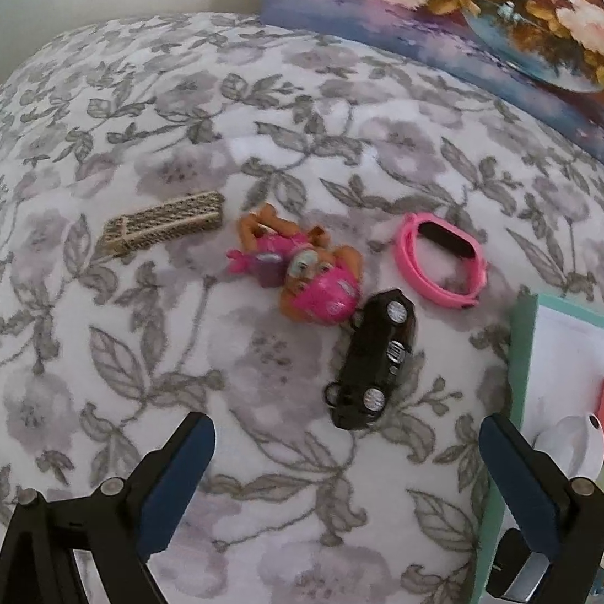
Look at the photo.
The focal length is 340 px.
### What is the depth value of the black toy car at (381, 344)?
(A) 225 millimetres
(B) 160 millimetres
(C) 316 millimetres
B

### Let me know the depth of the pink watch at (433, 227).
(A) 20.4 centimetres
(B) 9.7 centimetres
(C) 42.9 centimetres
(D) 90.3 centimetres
A

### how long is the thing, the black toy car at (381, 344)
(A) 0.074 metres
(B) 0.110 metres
A

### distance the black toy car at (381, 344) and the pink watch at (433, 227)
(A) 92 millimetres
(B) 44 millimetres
A

